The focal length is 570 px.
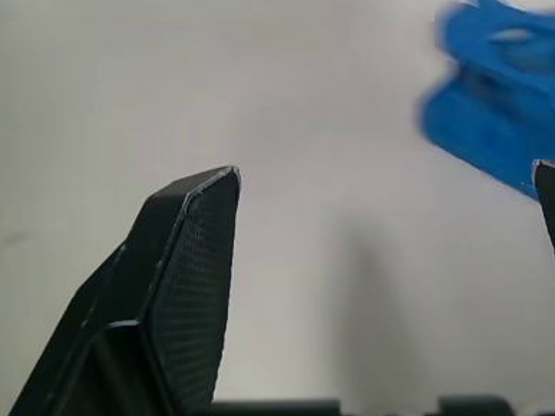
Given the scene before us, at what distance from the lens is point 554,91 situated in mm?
166

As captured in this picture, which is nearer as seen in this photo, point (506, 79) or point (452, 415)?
point (452, 415)

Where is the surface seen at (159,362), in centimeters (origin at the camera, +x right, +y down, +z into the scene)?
(-1.3, 1.7, 6.6)

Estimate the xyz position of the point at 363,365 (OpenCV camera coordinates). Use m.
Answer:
(0.024, 0.044, 0.159)

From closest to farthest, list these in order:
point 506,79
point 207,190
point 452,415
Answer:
point 452,415, point 207,190, point 506,79

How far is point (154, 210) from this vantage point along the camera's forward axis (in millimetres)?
78

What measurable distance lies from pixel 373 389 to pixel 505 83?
0.103 meters

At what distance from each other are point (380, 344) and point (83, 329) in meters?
0.114

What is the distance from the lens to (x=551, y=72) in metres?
0.189

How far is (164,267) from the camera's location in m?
0.069

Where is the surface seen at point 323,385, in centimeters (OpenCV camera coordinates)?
(1.3, 4.8, 15.6)

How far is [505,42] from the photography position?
0.192 meters

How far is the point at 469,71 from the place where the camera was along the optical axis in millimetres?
191

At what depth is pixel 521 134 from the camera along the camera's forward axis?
0.182 metres

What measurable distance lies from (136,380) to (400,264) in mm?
125

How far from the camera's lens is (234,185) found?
0.337ft

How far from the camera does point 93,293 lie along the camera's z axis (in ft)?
0.219

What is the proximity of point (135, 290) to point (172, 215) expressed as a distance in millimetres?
14

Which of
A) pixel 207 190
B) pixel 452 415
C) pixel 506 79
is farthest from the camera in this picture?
pixel 506 79

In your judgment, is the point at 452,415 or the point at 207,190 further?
the point at 207,190

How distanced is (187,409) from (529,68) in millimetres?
173

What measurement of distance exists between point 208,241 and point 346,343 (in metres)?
0.089
